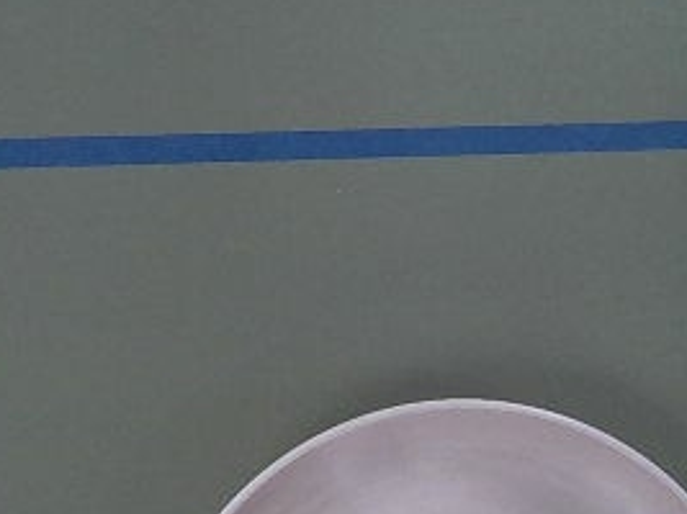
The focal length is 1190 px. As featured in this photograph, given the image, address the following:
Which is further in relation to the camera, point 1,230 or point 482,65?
point 482,65

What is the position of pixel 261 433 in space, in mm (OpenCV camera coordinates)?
(-27, 59, 393)

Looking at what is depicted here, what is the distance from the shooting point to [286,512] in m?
0.373

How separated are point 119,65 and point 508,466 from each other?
0.187 metres

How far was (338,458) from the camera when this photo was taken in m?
0.374

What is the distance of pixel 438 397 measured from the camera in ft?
1.319

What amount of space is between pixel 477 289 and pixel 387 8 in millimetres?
103

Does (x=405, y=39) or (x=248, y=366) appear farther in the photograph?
(x=405, y=39)

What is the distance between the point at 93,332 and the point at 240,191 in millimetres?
69

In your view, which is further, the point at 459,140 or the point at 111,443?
the point at 459,140

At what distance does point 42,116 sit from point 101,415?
10.2 cm

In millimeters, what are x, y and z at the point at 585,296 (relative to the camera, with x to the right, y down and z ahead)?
(84, 14, 415)

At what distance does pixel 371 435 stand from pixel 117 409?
0.085 metres

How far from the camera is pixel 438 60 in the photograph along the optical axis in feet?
1.396

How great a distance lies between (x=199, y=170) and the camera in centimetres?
40.9

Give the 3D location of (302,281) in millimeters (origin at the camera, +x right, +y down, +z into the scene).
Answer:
(-14, 8, 405)

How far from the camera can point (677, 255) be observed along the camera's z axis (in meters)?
0.421

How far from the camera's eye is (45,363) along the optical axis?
0.390 meters

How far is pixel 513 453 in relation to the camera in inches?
15.16

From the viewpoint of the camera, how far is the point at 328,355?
401 millimetres

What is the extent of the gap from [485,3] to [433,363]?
129 mm
